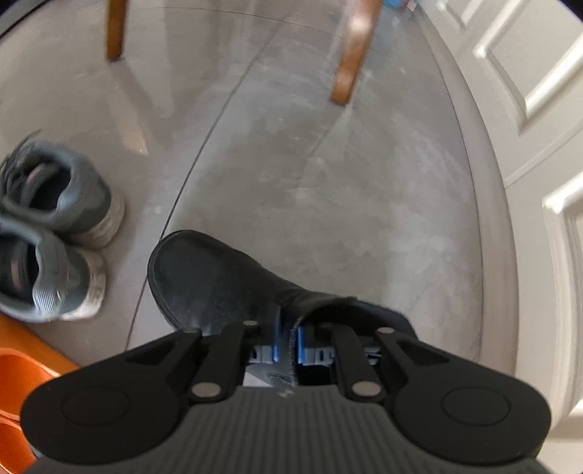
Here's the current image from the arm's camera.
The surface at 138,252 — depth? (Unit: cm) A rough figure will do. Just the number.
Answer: 25
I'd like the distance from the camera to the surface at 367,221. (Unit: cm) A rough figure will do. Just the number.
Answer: 31
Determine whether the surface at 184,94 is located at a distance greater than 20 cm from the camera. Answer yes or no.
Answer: Yes.
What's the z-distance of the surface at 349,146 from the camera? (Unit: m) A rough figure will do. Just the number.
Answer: 0.34
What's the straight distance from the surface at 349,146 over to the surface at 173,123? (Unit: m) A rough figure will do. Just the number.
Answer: 0.24
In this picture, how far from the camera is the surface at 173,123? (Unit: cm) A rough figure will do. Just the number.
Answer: 31
